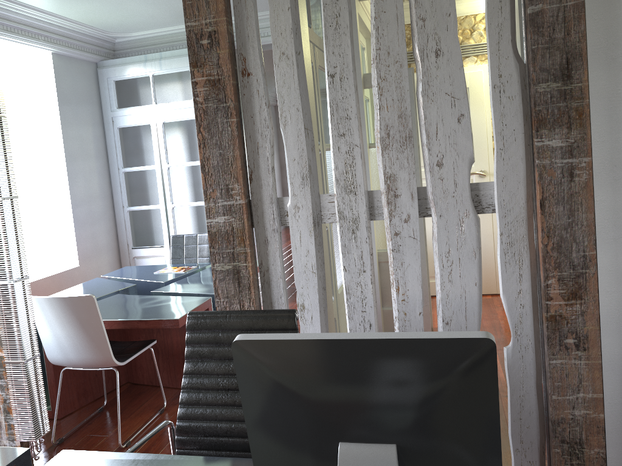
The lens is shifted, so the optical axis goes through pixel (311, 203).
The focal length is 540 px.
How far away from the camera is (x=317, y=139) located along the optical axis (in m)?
2.55

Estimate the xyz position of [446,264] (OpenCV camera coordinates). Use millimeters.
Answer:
(516, 234, 2052)

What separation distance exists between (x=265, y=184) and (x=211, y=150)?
0.84 feet

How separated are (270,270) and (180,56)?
4020 millimetres

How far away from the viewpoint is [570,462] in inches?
78.0

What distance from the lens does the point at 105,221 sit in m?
5.83

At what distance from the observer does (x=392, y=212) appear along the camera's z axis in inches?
81.9

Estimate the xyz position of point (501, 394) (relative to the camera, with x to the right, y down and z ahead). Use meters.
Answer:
(1.17, 1.17, 3.29)

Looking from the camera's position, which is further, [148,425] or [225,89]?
[148,425]

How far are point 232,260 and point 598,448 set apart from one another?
5.04ft

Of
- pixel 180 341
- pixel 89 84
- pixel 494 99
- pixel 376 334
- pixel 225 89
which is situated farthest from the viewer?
pixel 89 84

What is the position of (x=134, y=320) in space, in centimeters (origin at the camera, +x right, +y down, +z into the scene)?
(-108, 72, 329)

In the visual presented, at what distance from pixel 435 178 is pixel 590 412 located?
101cm

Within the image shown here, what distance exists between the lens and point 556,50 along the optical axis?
185cm

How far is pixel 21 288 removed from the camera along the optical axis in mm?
2628

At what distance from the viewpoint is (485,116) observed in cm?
525

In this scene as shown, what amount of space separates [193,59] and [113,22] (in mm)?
3486

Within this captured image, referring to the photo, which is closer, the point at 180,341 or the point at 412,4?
the point at 412,4

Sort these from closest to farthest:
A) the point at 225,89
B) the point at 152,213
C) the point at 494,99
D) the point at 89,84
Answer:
the point at 494,99
the point at 225,89
the point at 89,84
the point at 152,213

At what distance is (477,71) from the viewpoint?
5.23 meters

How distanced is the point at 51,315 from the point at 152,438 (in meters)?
0.92

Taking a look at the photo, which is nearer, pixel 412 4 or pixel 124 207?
pixel 412 4

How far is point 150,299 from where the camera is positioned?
12.4 ft
